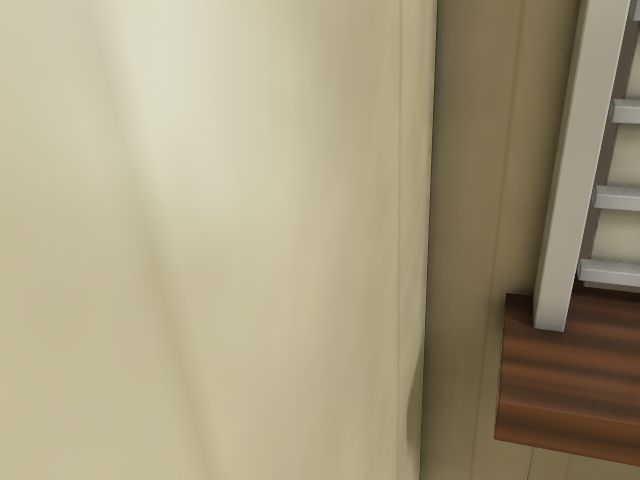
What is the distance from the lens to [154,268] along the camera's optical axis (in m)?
0.132

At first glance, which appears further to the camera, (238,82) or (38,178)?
(238,82)

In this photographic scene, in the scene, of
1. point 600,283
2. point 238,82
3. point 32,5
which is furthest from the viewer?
point 600,283

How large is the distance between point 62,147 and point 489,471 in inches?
34.61

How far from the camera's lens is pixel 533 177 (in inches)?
23.77

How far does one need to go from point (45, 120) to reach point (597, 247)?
2.076 feet

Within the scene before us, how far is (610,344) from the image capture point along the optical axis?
1.992 ft

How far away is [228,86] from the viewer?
0.515 feet

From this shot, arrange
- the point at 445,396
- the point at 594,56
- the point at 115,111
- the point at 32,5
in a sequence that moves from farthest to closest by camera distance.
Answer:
the point at 445,396, the point at 594,56, the point at 115,111, the point at 32,5

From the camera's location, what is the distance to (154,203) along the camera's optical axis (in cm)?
12.9

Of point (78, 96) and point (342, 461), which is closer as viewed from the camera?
point (78, 96)

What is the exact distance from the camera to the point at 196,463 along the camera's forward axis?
0.162m

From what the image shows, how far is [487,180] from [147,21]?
0.541 metres

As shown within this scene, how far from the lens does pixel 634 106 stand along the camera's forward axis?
1.739 feet

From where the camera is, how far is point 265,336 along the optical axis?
203mm

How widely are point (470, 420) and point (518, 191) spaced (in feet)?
1.159

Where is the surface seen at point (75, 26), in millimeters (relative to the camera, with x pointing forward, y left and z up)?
(100, 41, 35)

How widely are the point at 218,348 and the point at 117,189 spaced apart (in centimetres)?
6.6

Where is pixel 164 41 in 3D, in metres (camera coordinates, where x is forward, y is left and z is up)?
(0.126, 0.033, 0.042)

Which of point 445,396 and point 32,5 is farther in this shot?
point 445,396

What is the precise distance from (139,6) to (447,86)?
19.66 inches

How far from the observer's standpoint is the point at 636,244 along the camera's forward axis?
61.8cm

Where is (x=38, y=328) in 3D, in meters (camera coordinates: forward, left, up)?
(0.099, 0.046, -0.015)
